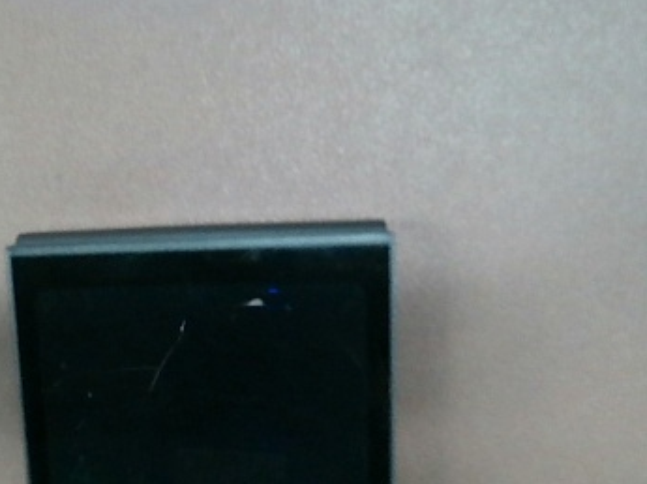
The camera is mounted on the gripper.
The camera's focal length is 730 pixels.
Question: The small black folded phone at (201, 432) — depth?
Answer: 5.3 in.

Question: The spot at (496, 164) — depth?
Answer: 5.9 in.

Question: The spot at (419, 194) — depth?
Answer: 5.9 in.

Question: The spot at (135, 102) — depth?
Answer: 5.8 in.

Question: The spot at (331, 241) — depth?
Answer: 5.3 in.

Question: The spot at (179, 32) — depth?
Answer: 5.8 in.

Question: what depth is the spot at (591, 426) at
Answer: 6.0 in.

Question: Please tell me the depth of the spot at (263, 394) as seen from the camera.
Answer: 5.3 in.

